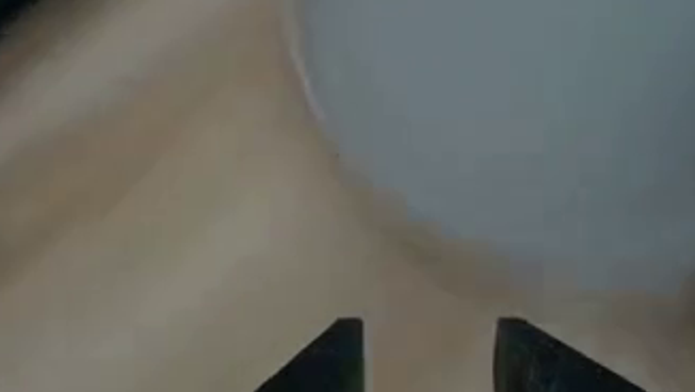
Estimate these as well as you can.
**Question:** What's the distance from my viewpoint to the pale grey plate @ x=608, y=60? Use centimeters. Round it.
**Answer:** It's 20 centimeters away.

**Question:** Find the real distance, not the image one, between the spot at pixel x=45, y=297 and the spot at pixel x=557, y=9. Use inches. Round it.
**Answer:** Around 7 inches, point to point.

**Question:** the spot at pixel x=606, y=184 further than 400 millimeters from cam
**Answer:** No

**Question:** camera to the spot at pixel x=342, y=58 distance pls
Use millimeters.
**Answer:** About 202 millimeters.

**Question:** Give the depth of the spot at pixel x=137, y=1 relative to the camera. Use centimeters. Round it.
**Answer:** It's 21 centimeters away.

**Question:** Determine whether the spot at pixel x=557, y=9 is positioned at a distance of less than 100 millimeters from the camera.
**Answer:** No

